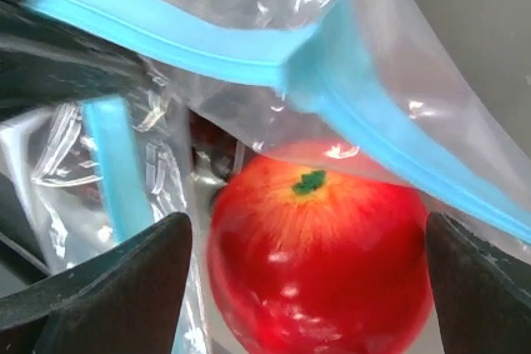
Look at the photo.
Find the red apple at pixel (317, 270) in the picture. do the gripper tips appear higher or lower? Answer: higher
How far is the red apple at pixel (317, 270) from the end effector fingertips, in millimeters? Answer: about 18 millimeters
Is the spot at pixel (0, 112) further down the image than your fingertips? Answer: no
